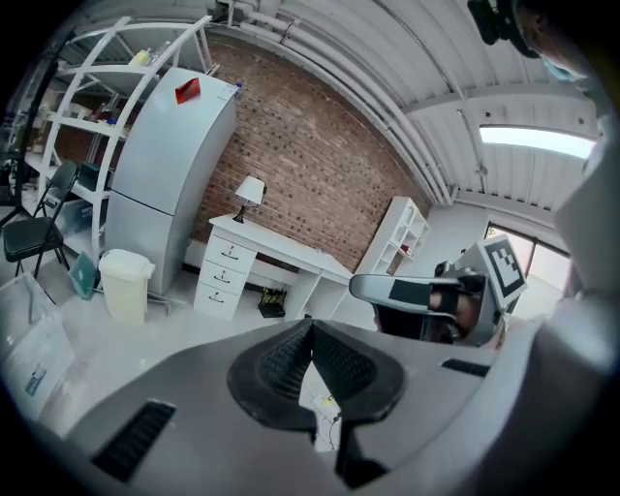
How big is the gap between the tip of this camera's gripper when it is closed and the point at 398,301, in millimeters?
72

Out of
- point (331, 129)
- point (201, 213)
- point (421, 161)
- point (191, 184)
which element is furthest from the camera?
point (421, 161)

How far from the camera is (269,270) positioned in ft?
4.89

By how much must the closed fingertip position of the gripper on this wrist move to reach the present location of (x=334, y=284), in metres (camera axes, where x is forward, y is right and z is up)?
(1.334, 0.235, -0.326)

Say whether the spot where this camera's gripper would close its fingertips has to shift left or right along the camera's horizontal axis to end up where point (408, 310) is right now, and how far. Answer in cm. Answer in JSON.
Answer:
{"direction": "right", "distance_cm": 7.9}

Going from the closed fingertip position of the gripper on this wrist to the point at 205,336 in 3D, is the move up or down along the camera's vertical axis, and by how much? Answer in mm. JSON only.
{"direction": "down", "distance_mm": 574}

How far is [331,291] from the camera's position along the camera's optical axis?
145.5 cm

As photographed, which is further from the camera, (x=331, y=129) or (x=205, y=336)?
(x=331, y=129)

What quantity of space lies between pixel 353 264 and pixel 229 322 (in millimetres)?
1784

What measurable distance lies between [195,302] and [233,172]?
121.5 cm

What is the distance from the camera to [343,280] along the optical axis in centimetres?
122.0

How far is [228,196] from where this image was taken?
4.236 feet

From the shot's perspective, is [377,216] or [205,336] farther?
[377,216]

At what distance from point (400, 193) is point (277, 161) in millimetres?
1973

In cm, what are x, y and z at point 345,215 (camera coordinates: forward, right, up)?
(185.6, 45.3, 41.0)

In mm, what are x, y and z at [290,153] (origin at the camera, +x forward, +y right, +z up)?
(1376, -215, 982)

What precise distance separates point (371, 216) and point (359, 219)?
0.22 metres

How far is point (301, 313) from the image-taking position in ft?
5.07

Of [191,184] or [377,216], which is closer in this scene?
[191,184]

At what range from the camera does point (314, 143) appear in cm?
142.4

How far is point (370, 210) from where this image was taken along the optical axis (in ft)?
6.51

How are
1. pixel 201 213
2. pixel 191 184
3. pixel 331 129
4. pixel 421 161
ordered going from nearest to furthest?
pixel 191 184 → pixel 201 213 → pixel 331 129 → pixel 421 161

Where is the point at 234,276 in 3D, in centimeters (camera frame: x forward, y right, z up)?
(97.7, -54.6, -21.5)

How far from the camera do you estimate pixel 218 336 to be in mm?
854

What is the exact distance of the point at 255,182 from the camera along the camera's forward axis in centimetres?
103.7

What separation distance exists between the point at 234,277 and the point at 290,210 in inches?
36.24

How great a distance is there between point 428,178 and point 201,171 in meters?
3.02
